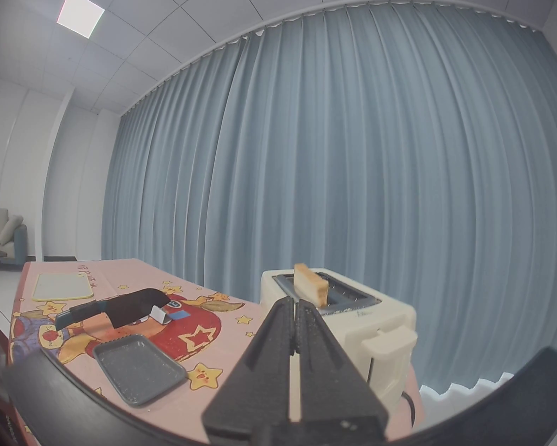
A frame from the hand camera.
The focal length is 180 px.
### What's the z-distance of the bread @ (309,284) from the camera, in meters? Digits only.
0.191

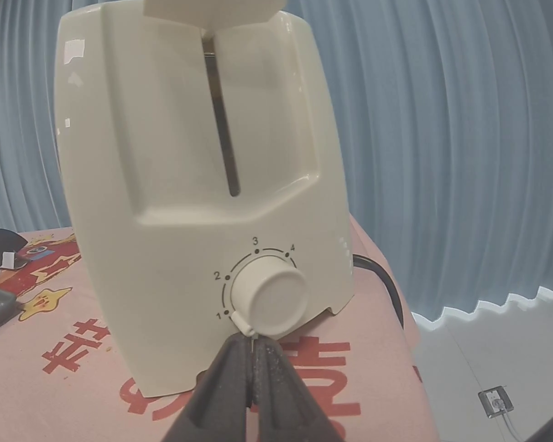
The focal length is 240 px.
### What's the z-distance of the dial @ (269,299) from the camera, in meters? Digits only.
0.082

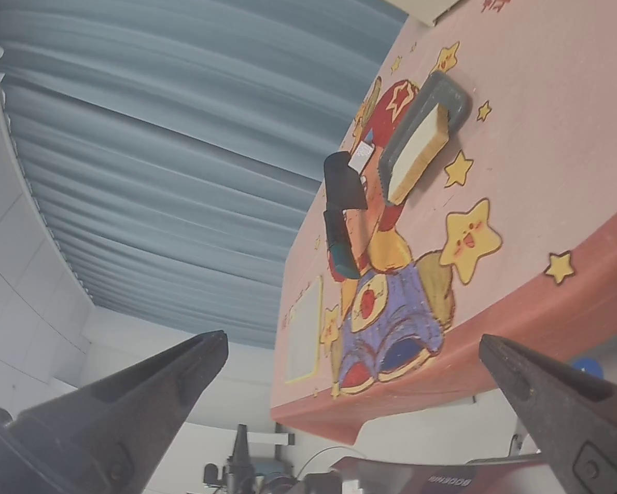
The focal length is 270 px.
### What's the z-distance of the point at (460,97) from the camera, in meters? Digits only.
0.204

